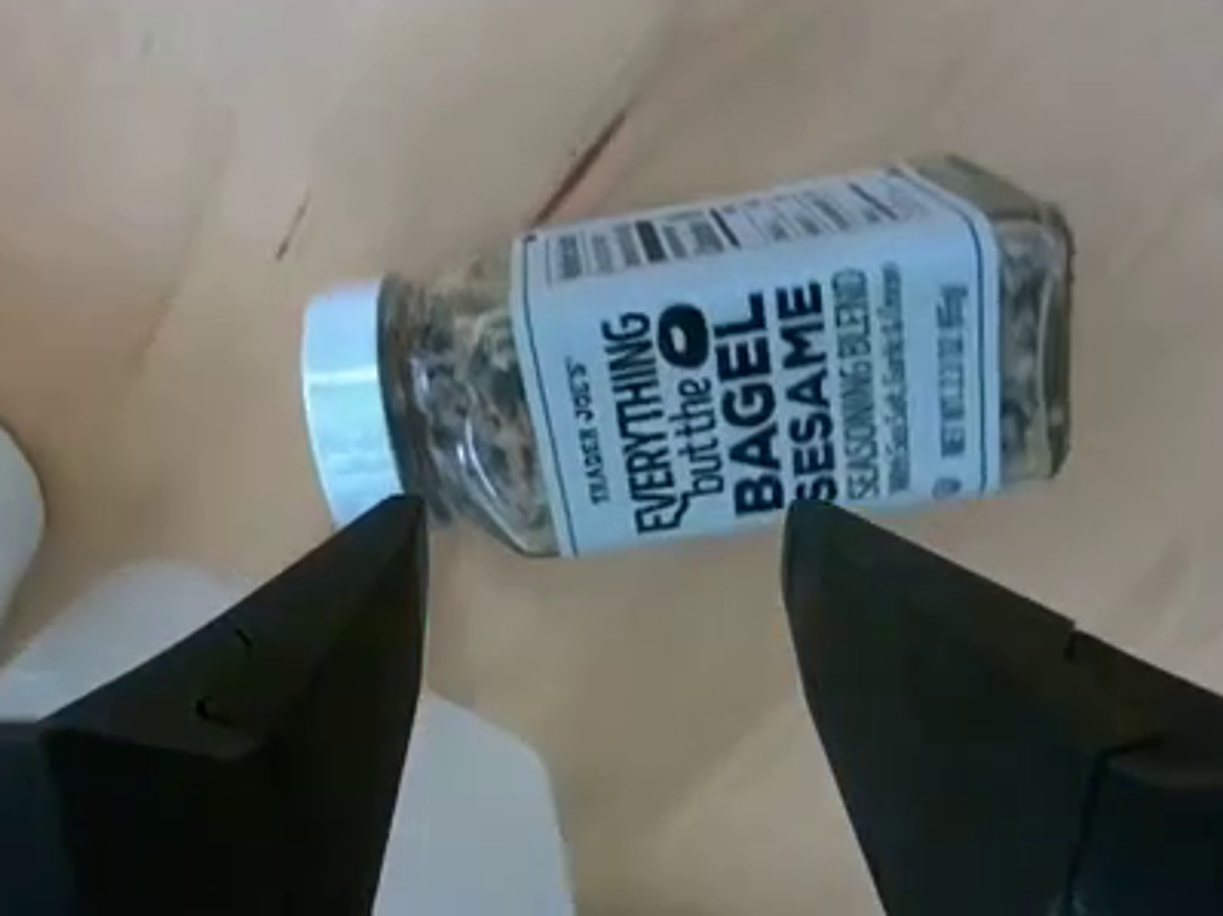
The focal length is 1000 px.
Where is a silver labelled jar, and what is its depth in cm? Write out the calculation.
Position in the image: (700, 363)
Edges: (311, 423), (1069, 310)
Size in pixels = sqrt((1069 - 311)**2 + (423 - 310)**2) = 766 px
True size ~ 10.1 cm
Distance from the camera = focal length * true size / size in pixels = 1000 * 10.1 / 766 = 13.2 cm
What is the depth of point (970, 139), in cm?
16.4
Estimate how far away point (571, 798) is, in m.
0.226
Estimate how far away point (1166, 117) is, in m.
0.160
